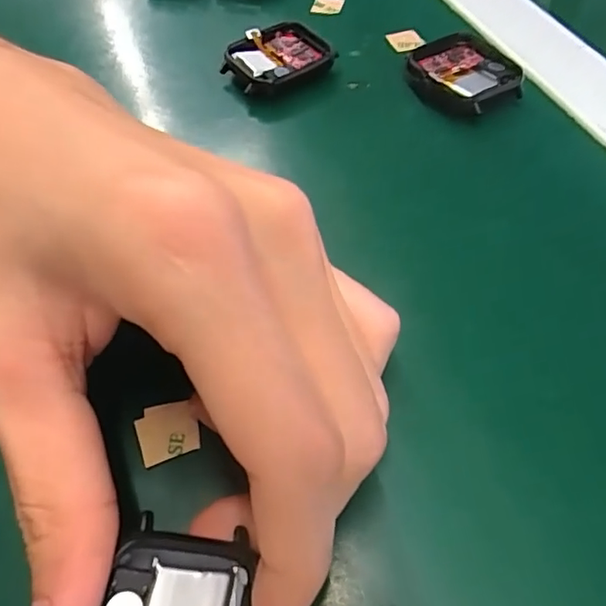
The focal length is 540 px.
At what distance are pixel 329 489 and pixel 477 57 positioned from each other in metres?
0.21

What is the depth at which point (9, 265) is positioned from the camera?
0.11 m

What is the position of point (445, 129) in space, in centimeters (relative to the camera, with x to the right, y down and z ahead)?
(6.2, -7.5, 23.3)

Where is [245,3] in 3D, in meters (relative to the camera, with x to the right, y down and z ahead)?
(-0.031, -0.162, 0.291)

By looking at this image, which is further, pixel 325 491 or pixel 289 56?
pixel 289 56

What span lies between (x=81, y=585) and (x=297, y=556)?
40 millimetres

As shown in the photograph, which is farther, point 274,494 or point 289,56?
point 289,56

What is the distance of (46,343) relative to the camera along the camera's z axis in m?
0.11

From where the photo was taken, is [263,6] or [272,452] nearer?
[272,452]

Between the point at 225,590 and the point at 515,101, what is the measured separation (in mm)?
212

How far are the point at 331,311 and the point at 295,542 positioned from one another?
4.6 centimetres

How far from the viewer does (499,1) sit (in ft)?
0.93

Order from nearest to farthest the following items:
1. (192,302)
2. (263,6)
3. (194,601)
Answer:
1. (192,302)
2. (194,601)
3. (263,6)

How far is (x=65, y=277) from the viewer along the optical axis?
0.351 feet

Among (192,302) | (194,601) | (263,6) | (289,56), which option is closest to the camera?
(192,302)

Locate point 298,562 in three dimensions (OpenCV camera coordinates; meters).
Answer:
(-0.001, 0.050, 0.104)

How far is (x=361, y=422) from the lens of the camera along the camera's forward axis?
4.46 inches

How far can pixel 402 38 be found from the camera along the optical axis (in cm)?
26.0

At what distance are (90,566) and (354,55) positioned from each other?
9.39 inches

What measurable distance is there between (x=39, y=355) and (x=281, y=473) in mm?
58

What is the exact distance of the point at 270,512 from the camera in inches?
3.91

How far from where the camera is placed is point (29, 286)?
0.371ft

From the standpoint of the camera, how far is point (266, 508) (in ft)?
0.33
